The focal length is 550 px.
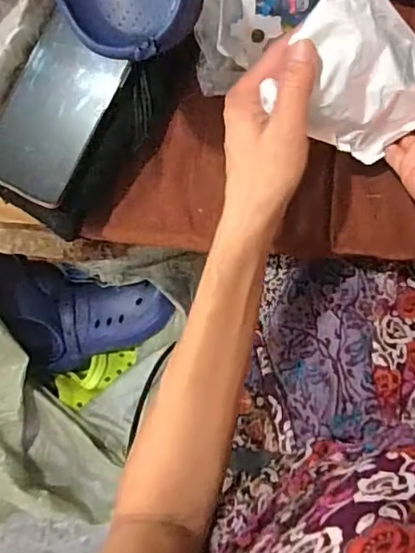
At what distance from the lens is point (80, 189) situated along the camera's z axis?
459 mm

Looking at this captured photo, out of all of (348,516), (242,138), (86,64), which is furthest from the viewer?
(86,64)

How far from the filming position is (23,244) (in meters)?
0.570

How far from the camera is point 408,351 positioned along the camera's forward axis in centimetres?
49.9

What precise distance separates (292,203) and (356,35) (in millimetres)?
161

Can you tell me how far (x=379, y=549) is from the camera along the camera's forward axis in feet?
0.879

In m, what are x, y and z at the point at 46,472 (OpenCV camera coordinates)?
(-0.288, 0.338, 1.131)

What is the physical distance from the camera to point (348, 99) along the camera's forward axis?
337 millimetres

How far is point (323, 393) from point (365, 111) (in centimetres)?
23.8

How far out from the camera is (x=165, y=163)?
48.3cm

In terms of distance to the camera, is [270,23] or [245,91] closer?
[245,91]

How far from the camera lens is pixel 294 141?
0.315 m

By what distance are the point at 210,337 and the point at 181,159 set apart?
18.2 cm

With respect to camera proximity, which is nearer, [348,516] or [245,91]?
[348,516]

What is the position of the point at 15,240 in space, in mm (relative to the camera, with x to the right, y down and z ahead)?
(-189, -42, 569)

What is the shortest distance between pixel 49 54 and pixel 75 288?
657 mm

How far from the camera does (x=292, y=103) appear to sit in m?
0.309

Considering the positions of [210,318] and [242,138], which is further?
[210,318]

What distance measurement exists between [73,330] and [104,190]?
1.988ft

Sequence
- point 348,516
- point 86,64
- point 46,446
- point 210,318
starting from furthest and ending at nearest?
point 46,446, point 86,64, point 210,318, point 348,516

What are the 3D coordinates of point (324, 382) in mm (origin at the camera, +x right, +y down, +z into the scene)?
(99, 84, 483)

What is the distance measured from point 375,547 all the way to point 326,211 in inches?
9.84

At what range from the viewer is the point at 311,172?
441 mm
